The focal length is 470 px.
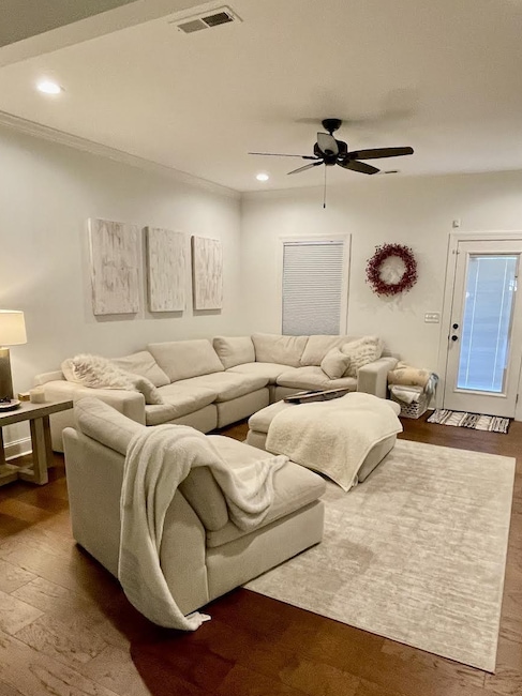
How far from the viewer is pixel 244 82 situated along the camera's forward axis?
3.12 meters

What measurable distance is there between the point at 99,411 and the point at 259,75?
2.22 meters

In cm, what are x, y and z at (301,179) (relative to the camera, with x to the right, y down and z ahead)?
(51, -204, 587)

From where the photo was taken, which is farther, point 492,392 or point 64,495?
point 492,392

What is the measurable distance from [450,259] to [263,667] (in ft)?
15.9

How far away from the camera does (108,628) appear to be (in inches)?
77.7

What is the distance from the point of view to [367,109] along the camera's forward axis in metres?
3.49

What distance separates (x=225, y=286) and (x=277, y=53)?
3.96 m

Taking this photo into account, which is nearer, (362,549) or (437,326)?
(362,549)

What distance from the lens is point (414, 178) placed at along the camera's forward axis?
556 centimetres

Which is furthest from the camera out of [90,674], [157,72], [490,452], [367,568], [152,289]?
[152,289]

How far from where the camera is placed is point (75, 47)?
2723mm

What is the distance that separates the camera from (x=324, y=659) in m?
1.75

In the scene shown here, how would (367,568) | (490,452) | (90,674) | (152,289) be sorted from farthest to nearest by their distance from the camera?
(152,289) > (490,452) > (367,568) > (90,674)

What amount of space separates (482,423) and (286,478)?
3.43 m

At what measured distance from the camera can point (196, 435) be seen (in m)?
2.03

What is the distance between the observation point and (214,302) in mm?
6265

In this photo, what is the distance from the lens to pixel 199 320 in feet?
20.0

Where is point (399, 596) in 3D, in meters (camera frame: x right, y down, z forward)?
(0.66, 1.19, 2.10)

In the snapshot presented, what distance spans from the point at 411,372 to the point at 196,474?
12.8ft

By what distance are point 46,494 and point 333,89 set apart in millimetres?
3388

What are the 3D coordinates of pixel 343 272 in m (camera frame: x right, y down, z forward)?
(1.09, -0.97, 6.12)

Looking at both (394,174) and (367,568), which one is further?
(394,174)
